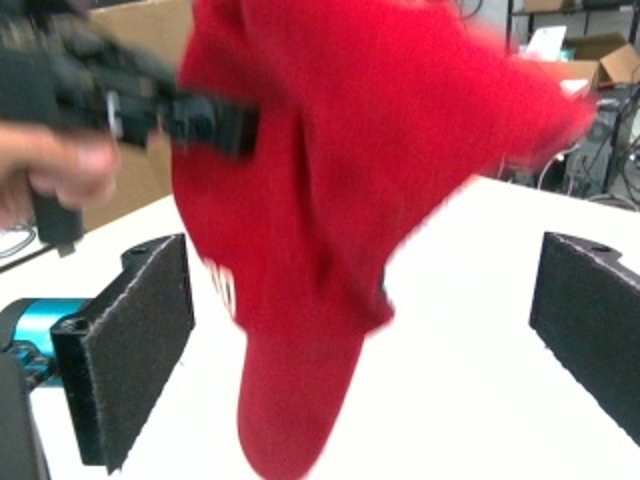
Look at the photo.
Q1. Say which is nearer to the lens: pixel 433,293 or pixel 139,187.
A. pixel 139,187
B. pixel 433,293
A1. B. pixel 433,293

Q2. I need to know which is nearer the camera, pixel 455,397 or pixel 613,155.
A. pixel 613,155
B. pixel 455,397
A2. B. pixel 455,397

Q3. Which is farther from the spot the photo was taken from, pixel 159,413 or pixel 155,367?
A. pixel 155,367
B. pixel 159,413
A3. B. pixel 159,413

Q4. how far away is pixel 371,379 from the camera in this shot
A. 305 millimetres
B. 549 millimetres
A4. A. 305 millimetres

